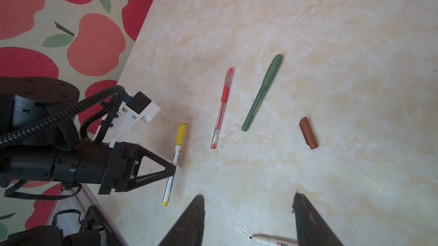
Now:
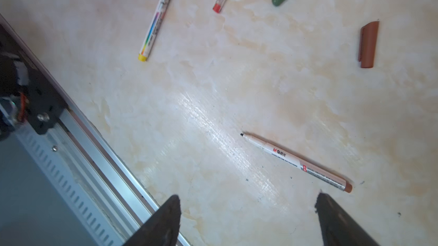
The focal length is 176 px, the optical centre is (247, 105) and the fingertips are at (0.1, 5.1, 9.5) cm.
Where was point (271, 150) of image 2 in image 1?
[276, 245]
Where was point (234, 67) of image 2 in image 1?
[232, 181]
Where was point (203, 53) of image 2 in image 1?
[211, 178]
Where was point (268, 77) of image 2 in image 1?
[256, 180]
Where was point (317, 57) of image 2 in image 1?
[282, 152]
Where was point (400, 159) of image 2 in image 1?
[383, 215]
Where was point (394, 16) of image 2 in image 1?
[316, 108]
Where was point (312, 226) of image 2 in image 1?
out of view
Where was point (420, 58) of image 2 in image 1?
[347, 126]
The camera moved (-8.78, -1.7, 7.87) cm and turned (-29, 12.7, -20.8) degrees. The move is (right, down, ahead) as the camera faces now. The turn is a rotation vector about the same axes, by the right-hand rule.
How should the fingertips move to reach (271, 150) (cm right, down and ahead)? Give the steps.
Match in image 1: (276, 245)
Lens distortion: small
Without the rotation = (276, 245) rotated by (29, -12.7, 20.8) degrees = (208, 131)
Parallax in x = 208 - 271 = -63 px
Pixels from centre = 208 - 247 = -39 px
Depth = (focal length * move right - pixels from centre * move ahead) / parallax = (176 * (-8.78) - (-39) * 7.87) / (-63) = (-1545.28 - (-306.93)) / (-63) = -1238.35 / (-63) = 19.7 cm
Right of the camera: about 2.7 cm
Down from the camera: about 4.7 cm
Offset = (right, down, depth) - fingertips = (2.7, 4.7, 19.7) - (0.1, 5.1, 9.5) = (2.6, -0.4, 10.2) cm
Is that point where the fingertips would close? no
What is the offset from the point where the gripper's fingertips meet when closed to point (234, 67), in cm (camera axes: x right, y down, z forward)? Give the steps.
Match in image 1: (232, 181)
Lens distortion: small
Without the rotation = (232, 181) rotated by (29, -12.7, 20.8) degrees = (184, 73)
Parallax in x = 184 - 234 = -50 px
Pixels from centre = 184 - 247 = -63 px
Depth = (focal length * move right - pixels from centre * move ahead) / parallax = (176 * (-8.78) - (-63) * 7.87) / (-50) = (-1545.28 - (-495.81)) / (-50) = -1049.47 / (-50) = 21.0 cm
Right of the camera: about -1.5 cm
Down from the camera: about -4.2 cm
Offset = (right, down, depth) - fingertips = (-1.5, -4.2, 21.0) - (0.1, 5.1, 9.5) = (-1.6, -9.3, 11.5) cm
Is that point where the fingertips would close? no
